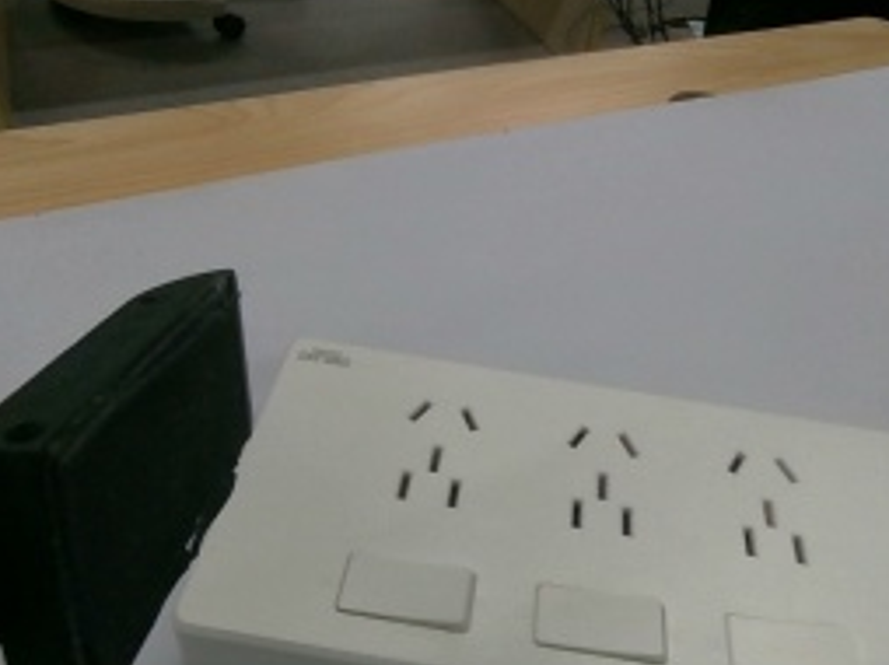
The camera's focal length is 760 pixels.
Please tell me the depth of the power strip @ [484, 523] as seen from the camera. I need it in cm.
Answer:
18.8
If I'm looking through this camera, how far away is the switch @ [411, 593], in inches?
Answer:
6.8
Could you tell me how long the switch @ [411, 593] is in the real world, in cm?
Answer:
3.0
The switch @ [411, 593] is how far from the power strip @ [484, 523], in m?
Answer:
0.025
